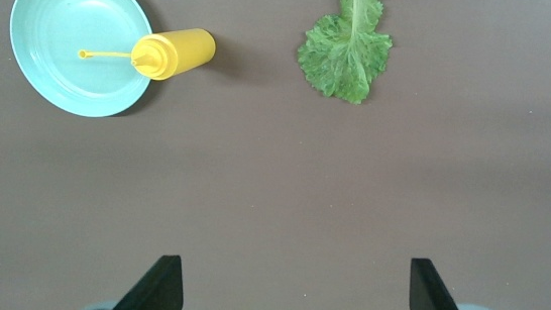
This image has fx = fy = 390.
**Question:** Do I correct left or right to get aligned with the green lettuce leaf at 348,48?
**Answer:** Right

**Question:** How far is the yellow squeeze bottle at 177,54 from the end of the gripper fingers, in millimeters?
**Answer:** 318 millimeters

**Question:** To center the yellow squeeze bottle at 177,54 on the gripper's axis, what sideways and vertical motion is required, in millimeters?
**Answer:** Left: 144 millimeters, then up: 106 millimeters

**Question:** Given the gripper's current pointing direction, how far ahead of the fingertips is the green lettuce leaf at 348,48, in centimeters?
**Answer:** 36.7 centimeters

